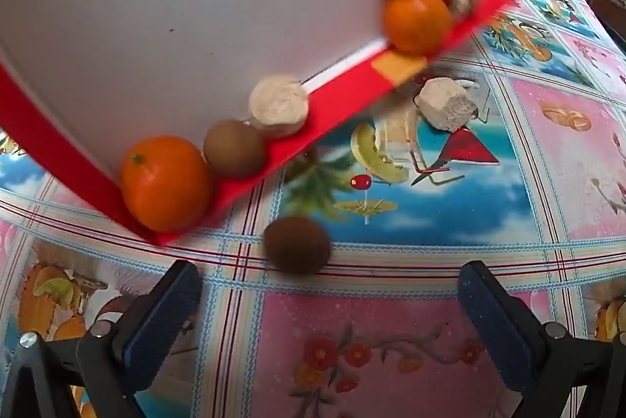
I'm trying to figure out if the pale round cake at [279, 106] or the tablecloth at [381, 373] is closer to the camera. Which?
The tablecloth.
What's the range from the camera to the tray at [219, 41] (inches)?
Approx. 3.9 in.
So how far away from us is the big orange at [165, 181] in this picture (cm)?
Approx. 9.5 cm.
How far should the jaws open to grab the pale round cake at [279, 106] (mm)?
Approx. 24 mm.
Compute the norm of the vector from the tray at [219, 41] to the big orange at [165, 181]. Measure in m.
Approx. 0.054 m.
